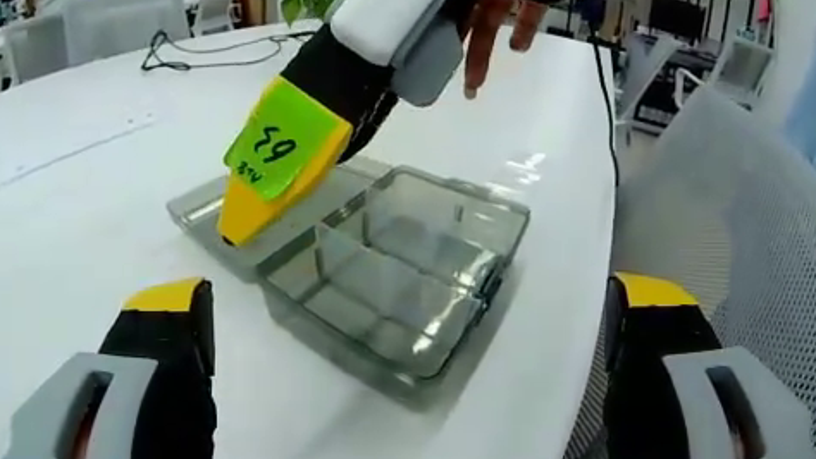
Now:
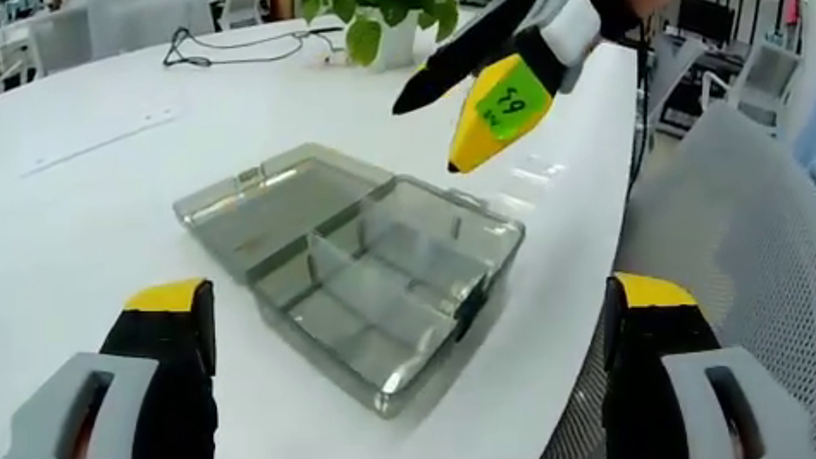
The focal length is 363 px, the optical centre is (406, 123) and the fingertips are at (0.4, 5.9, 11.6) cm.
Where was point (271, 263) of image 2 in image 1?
[279, 258]
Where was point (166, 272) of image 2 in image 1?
[164, 272]
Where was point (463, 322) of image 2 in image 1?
[485, 304]
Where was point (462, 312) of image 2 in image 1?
[484, 292]
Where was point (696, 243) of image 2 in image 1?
[693, 228]
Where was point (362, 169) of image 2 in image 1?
[359, 163]
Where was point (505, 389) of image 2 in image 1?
[527, 370]
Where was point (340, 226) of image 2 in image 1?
[345, 218]
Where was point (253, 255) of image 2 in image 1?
[259, 251]
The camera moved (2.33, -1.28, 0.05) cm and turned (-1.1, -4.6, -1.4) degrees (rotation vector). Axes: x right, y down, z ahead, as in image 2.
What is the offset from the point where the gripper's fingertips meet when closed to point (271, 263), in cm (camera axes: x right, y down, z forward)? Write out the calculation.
Match in image 1: (279, 258)
Lens distortion: too large to triangulate
Depth: about 20.6 cm
Right of the camera: about -8.6 cm
Down from the camera: about 8.9 cm
From the fingertips = (right, down, depth) - fingertips = (-8.6, 8.9, 20.6) - (0.4, 5.9, 11.6) = (-9.0, 3.0, 9.0) cm
Between the fingers? no
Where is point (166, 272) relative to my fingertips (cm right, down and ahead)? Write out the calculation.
Match in image 1: (164, 272)
Lens distortion: too large to triangulate
Depth: about 21.9 cm
Right of the camera: about -18.7 cm
Down from the camera: about 11.6 cm
From the fingertips = (right, down, depth) - fingertips = (-18.7, 11.6, 21.9) - (0.4, 5.9, 11.6) = (-19.1, 5.7, 10.3) cm
Between the fingers? no
